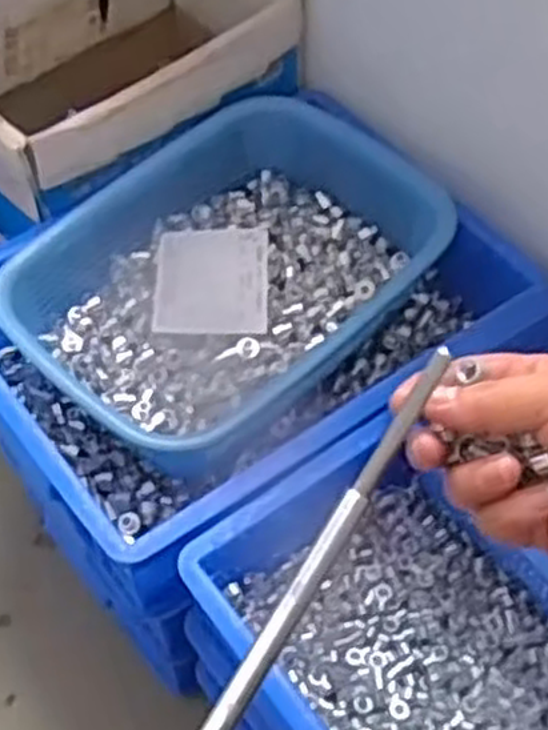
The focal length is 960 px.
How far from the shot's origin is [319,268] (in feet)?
2.706

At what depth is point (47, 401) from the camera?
2.593ft

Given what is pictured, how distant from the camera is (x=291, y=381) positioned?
28.53 inches

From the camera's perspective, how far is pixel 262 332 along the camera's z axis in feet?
2.505

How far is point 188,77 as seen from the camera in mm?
829

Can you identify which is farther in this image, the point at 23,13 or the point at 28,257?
the point at 23,13

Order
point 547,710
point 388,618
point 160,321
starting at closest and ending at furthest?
point 547,710 < point 388,618 < point 160,321

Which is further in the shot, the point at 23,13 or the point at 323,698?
the point at 23,13

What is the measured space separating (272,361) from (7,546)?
39.2 cm

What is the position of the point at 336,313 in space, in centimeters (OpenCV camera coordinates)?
(5.0, -4.1, 78.3)

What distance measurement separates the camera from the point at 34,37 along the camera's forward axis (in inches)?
36.69

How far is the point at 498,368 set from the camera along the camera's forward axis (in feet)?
1.395

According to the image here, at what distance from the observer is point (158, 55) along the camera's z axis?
1.030 meters

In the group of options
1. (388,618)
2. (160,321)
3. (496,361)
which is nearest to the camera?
(496,361)

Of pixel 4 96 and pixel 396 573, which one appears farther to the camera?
pixel 4 96

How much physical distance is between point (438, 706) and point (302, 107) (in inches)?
19.91

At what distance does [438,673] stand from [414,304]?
31.6 centimetres

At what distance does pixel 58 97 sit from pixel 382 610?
0.609 metres

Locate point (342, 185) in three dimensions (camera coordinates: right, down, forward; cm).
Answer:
(5.9, -15.7, 86.8)

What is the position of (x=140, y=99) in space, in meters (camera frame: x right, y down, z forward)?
(-0.110, -0.218, 0.806)

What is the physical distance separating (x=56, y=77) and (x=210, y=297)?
345 millimetres

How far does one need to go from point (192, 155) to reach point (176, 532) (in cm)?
37.3

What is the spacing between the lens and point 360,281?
2.666 feet
